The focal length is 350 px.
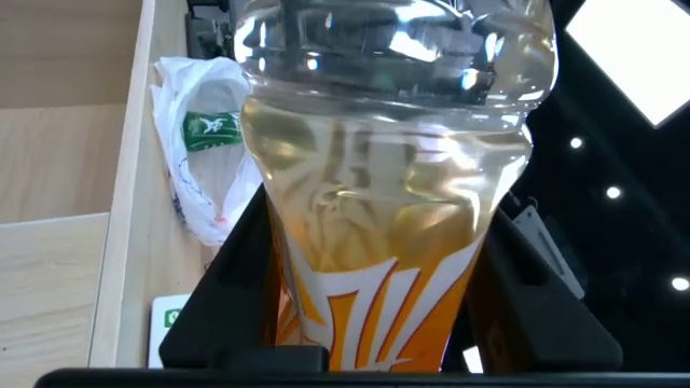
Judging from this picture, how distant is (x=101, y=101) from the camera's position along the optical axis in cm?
108.3

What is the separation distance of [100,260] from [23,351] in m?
0.076

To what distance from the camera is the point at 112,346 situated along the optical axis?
0.259 meters

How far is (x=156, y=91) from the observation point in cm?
46.7

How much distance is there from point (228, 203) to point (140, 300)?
0.389m

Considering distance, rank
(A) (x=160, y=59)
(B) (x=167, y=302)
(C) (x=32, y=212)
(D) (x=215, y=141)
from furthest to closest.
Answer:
(C) (x=32, y=212) → (D) (x=215, y=141) → (A) (x=160, y=59) → (B) (x=167, y=302)

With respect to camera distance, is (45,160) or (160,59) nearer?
(160,59)

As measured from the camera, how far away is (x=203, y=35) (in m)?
0.914

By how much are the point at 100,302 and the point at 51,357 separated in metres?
0.044

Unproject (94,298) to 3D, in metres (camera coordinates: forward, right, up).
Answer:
(0.278, -0.198, -0.084)

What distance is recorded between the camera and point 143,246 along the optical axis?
1.159ft

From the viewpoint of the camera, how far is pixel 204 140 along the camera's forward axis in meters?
0.623

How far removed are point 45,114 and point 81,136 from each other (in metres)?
0.160

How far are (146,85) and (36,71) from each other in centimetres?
82.1

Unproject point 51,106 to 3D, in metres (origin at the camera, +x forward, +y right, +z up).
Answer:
(1.046, -0.873, 0.256)

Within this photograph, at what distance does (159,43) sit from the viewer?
54.4cm

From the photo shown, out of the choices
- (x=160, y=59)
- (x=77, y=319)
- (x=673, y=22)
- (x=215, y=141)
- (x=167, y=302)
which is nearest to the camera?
(x=673, y=22)

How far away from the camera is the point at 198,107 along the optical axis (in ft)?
2.128

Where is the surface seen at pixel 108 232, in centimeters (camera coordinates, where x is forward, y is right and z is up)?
(31.1, -20.9, -3.6)

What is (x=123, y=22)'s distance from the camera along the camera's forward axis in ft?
3.069

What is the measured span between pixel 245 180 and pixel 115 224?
41.9cm

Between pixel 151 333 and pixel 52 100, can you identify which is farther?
pixel 52 100
